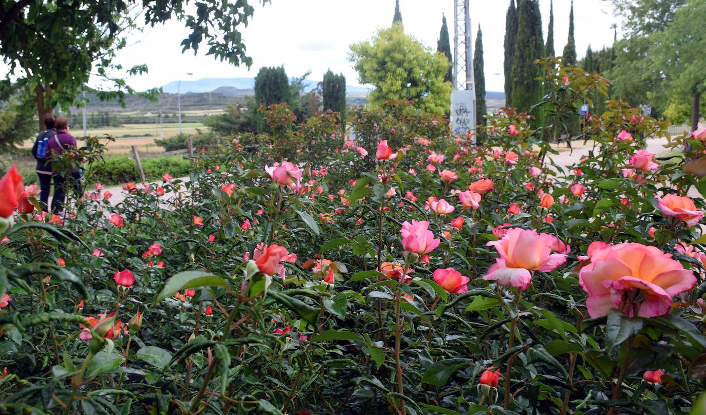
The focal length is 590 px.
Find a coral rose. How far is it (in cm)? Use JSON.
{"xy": [632, 279], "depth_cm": 55.0}
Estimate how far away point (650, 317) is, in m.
0.555
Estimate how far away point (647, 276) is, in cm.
55.4
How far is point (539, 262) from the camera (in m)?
0.570
